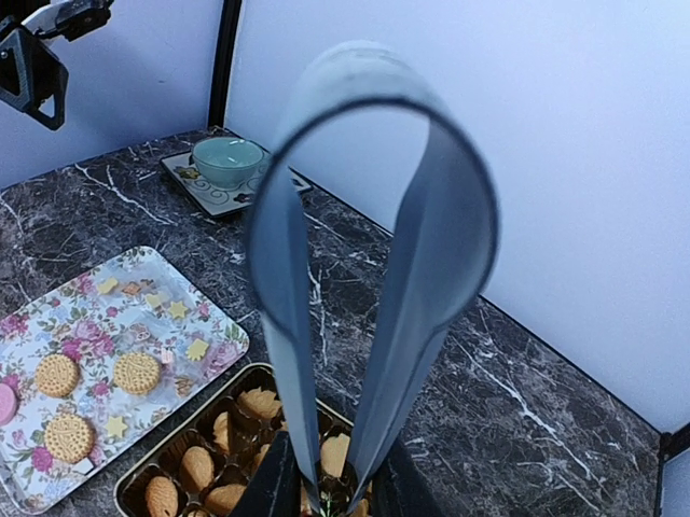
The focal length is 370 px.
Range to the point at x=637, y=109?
About 13.2 inches.
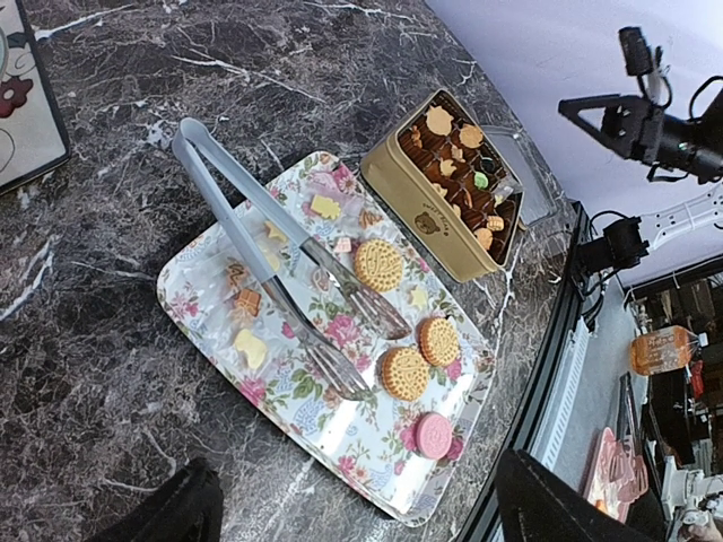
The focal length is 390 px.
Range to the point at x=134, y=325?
About 8.8 inches.
